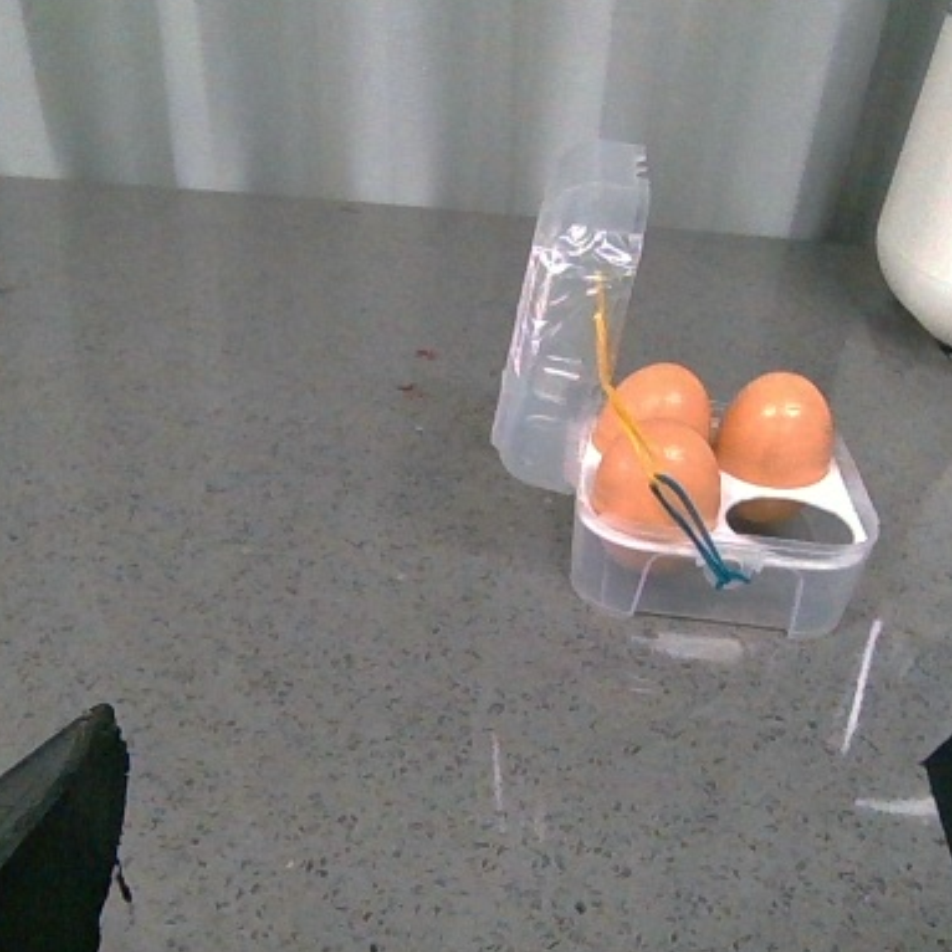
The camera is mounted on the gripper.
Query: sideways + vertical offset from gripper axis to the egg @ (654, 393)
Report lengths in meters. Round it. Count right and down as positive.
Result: (+0.07, +0.06)
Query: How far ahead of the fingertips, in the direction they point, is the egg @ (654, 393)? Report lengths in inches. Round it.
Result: 10
